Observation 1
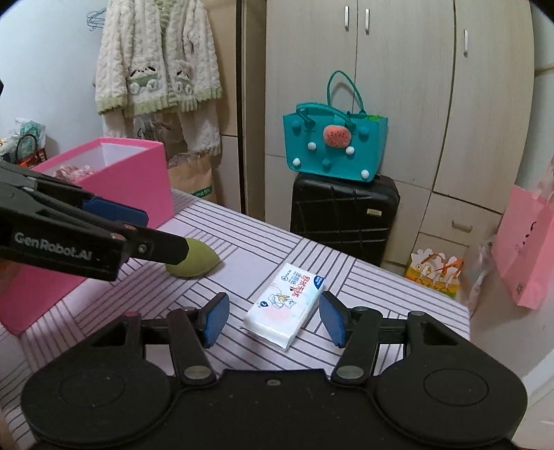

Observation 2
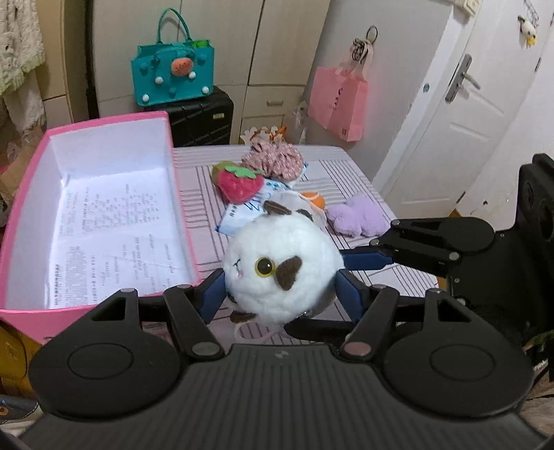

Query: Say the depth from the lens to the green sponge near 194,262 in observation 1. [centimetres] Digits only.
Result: 25.0
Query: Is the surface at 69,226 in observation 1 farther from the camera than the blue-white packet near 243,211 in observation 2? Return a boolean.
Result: false
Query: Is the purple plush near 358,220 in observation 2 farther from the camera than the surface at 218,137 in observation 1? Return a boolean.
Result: false
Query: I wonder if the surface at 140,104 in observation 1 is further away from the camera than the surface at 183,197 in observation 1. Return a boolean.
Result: true
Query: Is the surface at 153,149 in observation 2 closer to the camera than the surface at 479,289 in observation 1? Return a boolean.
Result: true
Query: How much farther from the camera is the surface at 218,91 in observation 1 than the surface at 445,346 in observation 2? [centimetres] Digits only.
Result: 93.1
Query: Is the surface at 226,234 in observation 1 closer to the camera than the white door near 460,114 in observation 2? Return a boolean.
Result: true
